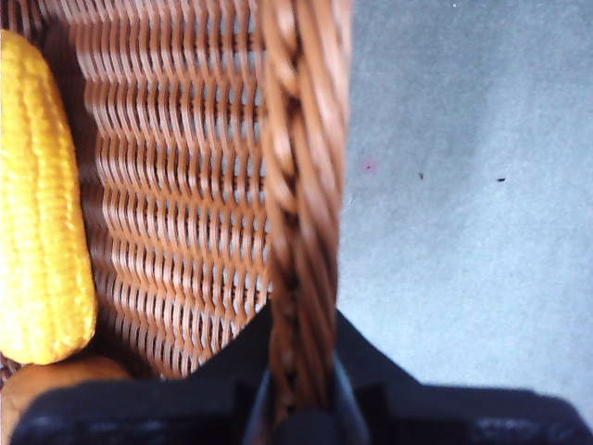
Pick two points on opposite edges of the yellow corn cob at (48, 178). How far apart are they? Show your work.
True span ≈ 13.4 cm
Opposite edges: (48, 68), (48, 362)
Apparent span = 362 - 68 = 294 px
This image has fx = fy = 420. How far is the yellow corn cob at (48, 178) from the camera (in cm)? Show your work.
Distance from the camera = focal length * true span / apparent span = 420 * 13.4 / 294 = 19.1 cm
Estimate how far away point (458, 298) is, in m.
0.310
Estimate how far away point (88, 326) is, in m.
0.200
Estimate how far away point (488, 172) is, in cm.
29.1
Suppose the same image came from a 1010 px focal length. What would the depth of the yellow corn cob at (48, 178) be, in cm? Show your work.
Distance from the camera = focal length * true span / apparent span = 1010 * 13.4 / 294 = 46.0 cm
